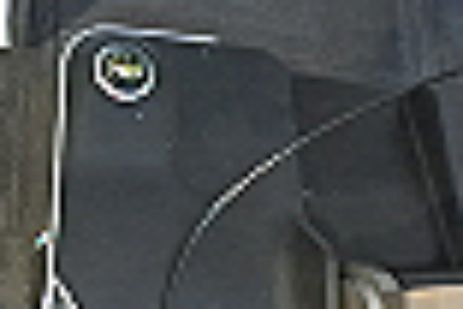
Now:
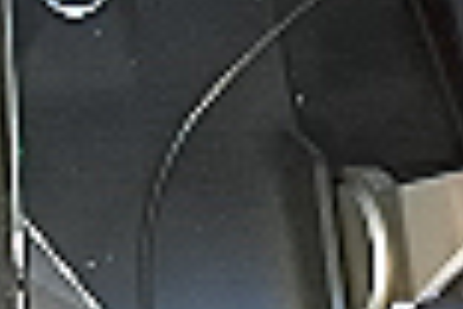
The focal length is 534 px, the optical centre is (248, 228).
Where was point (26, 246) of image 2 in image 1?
[54, 306]
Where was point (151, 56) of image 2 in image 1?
[186, 143]
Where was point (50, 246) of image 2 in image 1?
out of view
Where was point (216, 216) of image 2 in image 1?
[231, 295]
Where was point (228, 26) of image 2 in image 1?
[254, 125]
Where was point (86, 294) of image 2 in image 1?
out of view
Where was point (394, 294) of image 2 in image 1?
out of view
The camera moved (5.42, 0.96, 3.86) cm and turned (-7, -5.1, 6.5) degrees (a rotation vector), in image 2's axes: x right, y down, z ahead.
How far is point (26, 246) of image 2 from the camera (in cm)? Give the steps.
In image 1: (54, 306)
Lens distortion: small
Without the rotation = (54, 306) rotated by (7, 5.1, -6.5) degrees = (114, 257)
Shift in x = 114 - 26 = 88 px
Pixels from centre = 114 - 248 = -134 px
Depth = (focal length * move right - pixels from centre * move ahead) / shift = (534 * 5.42 - (-134) * 3.86) / 88 = (2894.28 - (-517.24)) / 88 = 3411.52 / 88 = 38.8 cm
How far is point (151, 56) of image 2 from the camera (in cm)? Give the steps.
In image 1: (186, 143)
Lens distortion: small
Without the rotation = (186, 143) rotated by (7, 5.1, -6.5) degrees = (220, 81)
Shift in x = 220 - 151 = 69 px
Pixels from centre = 220 - 248 = -28 px
Depth = (focal length * move right - pixels from centre * move ahead) / shift = (534 * 5.42 - (-28) * 3.86) / 69 = (2894.28 - (-108.08)) / 69 = 3002.36 / 69 = 43.5 cm
